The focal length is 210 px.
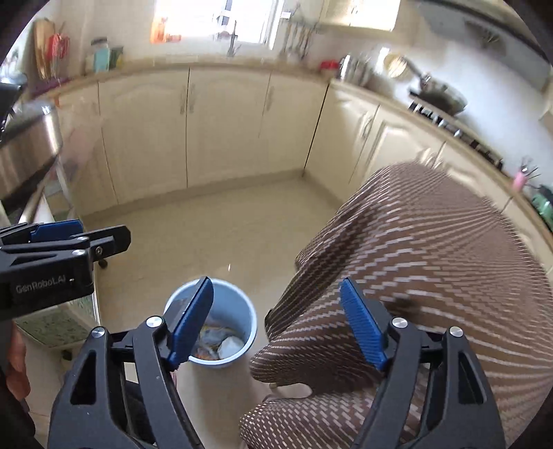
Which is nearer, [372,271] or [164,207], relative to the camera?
[372,271]

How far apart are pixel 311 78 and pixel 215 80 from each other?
58.5 centimetres

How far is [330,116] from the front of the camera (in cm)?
120.8

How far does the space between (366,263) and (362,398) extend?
0.126m

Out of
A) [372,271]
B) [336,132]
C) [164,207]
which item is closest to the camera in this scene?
[372,271]

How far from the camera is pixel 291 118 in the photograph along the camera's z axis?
46.79 inches

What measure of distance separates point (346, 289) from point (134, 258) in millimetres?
1007

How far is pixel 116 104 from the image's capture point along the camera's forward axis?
2.029 ft

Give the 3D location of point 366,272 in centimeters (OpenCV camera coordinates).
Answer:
(7.7, 4.0, 16.6)

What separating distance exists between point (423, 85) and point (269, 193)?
1.201 metres

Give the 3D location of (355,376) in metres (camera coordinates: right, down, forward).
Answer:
(0.077, 0.148, 0.157)

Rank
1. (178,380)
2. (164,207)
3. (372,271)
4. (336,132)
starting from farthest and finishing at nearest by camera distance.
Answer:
(336,132)
(164,207)
(178,380)
(372,271)

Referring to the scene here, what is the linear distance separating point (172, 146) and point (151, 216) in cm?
40.2

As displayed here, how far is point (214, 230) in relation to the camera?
1059mm

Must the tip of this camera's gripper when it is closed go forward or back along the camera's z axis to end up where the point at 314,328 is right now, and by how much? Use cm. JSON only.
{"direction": "forward", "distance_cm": 8.1}

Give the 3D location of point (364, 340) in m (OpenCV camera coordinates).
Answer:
(0.038, 0.049, 0.076)

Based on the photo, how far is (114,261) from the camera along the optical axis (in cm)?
78.2

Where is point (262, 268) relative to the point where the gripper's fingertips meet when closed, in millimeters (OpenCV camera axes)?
(-62, 161, 814)

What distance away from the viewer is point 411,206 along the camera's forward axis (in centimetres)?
18.3

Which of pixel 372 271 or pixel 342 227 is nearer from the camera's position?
pixel 372 271

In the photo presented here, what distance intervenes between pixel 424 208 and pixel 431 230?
0.141ft

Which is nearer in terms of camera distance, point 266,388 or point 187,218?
point 266,388

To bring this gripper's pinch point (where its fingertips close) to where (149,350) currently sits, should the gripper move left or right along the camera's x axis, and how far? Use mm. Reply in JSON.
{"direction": "left", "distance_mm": 44}

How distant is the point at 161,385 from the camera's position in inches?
1.63

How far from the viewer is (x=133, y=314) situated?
64.5 centimetres

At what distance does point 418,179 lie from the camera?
0.836ft

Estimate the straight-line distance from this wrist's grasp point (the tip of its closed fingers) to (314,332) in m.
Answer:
0.120
